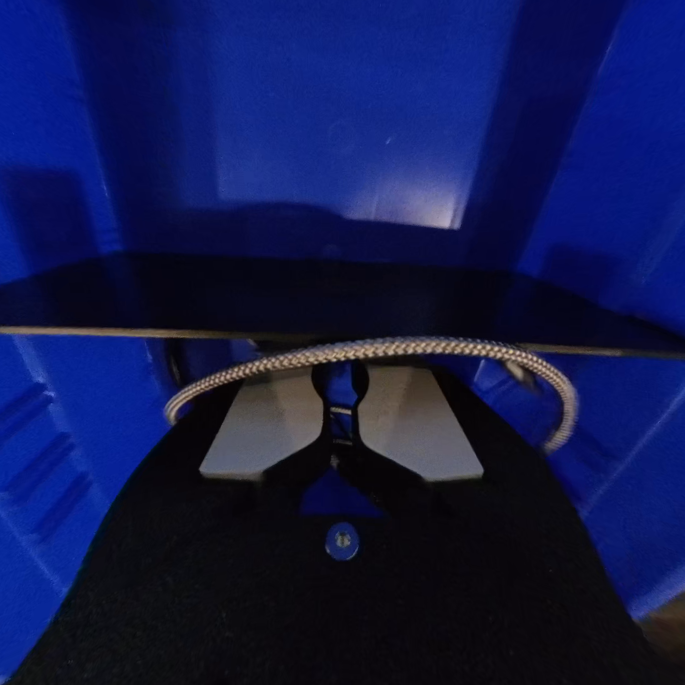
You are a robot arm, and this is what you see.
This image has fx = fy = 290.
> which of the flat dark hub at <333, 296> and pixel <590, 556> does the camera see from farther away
The flat dark hub at <333, 296> is further.
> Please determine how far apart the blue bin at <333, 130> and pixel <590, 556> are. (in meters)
Close to 0.141 meters.
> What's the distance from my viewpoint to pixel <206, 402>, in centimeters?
About 8.0 centimeters.
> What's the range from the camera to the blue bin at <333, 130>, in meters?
Close to 0.110 meters.
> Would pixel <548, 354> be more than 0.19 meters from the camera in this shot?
nope
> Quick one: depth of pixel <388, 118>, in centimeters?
Roughly 10.9 centimeters.
